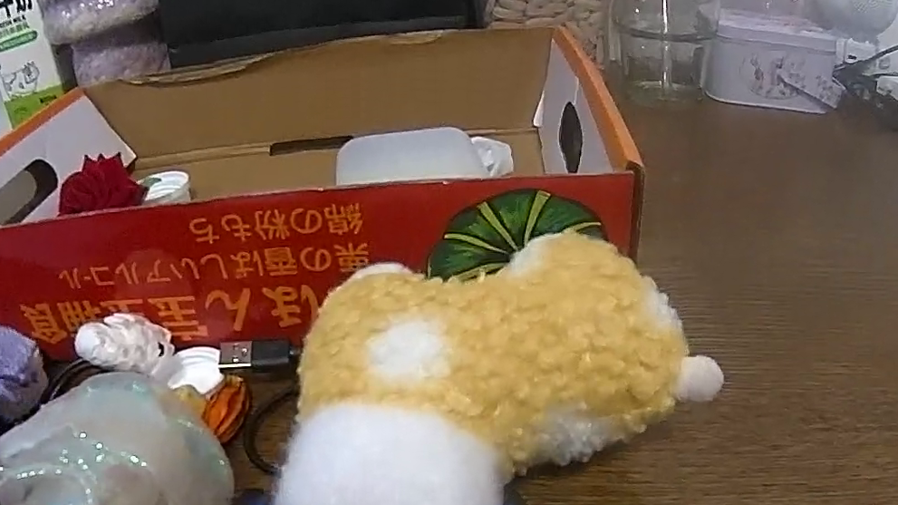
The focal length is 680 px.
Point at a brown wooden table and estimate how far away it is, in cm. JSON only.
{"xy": [834, 371], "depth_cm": 21.1}
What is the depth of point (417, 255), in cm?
21.9
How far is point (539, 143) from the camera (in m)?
0.397
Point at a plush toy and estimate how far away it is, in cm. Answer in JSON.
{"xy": [471, 416], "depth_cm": 13.8}
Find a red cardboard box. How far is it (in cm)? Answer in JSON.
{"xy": [245, 262], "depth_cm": 22.8}
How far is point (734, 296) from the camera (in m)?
0.256
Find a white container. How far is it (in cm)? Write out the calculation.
Position in the image: (408, 158)
Edge pixels: (336, 160), (478, 151)
Span in the image = √((478 − 336)² + (160 − 151)²) = 142 px
Real span ≈ 6.2 cm
Distance = focal length × real span / span in the image = 680 × 6.2 / 142 = 29.7 cm
